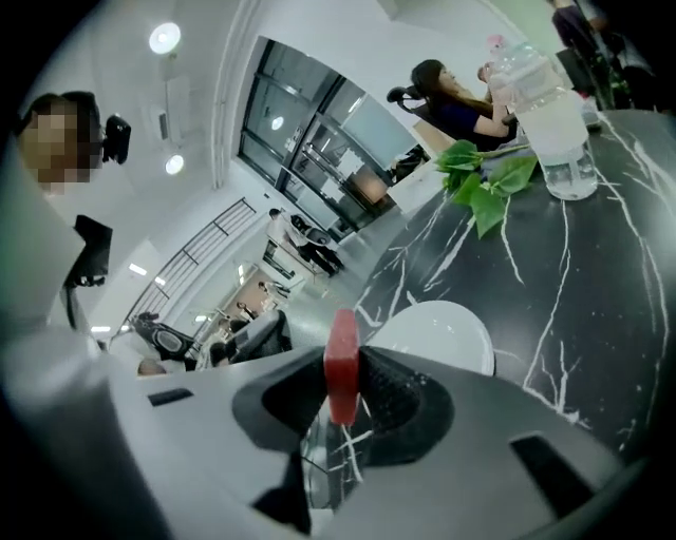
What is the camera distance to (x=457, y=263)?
202 millimetres

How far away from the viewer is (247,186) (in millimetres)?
4214

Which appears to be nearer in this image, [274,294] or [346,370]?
[346,370]

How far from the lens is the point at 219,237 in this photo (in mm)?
4101

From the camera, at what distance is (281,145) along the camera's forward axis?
323.4 centimetres

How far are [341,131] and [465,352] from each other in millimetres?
3683

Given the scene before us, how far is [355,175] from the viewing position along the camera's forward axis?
3.198 metres

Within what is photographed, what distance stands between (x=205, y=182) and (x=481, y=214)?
6.698 metres

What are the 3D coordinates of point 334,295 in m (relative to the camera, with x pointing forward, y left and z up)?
(2.592, 0.136, -0.445)

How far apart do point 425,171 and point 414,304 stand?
2.469m

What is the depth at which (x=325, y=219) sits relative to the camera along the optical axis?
4.562 meters

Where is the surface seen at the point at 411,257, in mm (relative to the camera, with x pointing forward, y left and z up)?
(308, -139, 22)

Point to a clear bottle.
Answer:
(552, 122)

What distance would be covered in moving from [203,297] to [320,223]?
426.6 centimetres

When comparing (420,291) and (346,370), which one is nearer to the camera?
(346,370)

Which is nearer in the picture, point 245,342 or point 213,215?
point 245,342

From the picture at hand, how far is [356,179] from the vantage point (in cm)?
327.0

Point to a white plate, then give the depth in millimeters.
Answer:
(449, 326), 148 millimeters

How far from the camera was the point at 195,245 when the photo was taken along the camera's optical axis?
3700mm

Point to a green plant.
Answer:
(488, 206)
